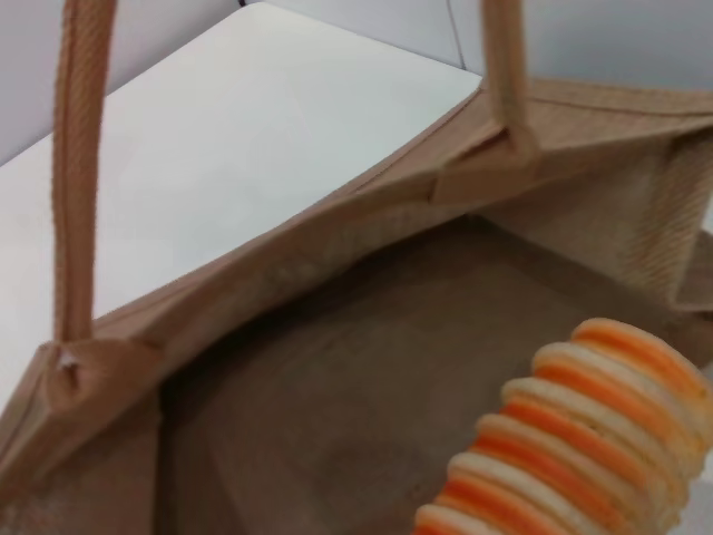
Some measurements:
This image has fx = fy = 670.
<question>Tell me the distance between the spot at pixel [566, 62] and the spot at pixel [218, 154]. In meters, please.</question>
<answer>approximately 0.298 m</answer>
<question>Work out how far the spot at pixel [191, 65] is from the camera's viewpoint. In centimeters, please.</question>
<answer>approximately 74.1 cm</answer>
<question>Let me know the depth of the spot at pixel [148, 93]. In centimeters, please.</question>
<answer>approximately 72.9 cm</answer>
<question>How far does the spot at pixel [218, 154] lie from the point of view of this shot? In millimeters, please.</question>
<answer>approximately 589 mm</answer>
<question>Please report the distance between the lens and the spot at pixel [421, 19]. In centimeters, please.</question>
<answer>approximately 54.6 cm</answer>
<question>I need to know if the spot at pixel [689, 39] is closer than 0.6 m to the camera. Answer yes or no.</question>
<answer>yes</answer>
